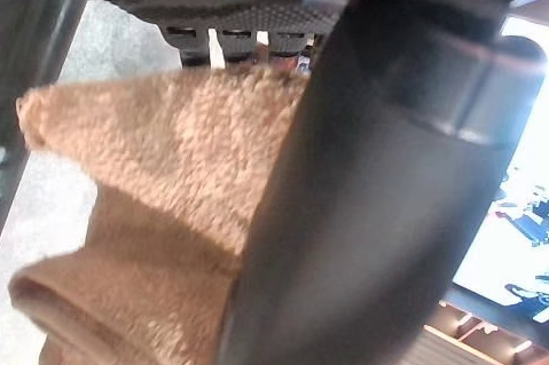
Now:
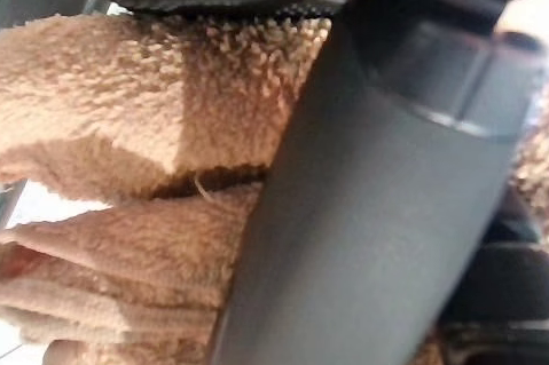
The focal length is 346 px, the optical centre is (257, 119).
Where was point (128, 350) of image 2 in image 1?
out of view
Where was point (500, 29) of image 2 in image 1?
on the gripper
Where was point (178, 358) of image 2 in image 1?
out of view
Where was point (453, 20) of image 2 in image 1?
on the gripper
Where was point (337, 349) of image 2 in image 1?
out of view
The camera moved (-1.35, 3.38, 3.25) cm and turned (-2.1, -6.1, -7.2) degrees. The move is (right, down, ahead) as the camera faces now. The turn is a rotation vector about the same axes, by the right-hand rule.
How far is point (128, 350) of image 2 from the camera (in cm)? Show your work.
Same point in image 1: out of view, so can't triangulate
Depth ~ 7.6 cm
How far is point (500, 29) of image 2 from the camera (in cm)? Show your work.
Same point in image 1: it moves with the camera, so can't triangulate
Depth ~ 5.8 cm
